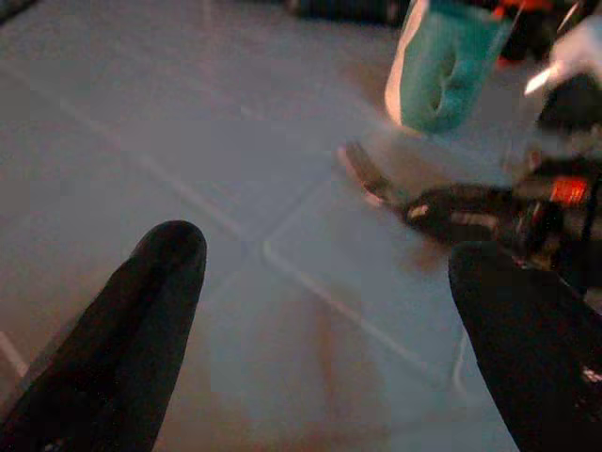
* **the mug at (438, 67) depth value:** 278 millimetres
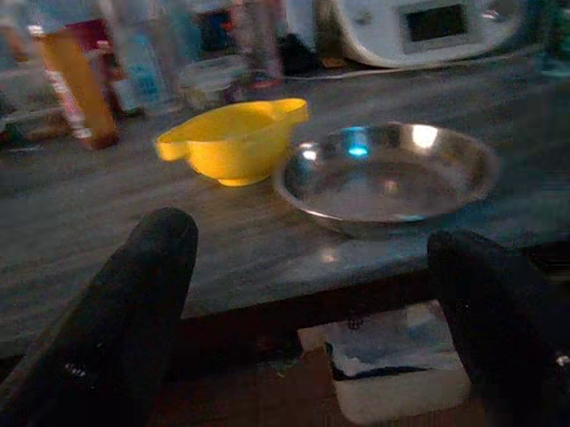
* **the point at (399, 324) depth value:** 689 millimetres
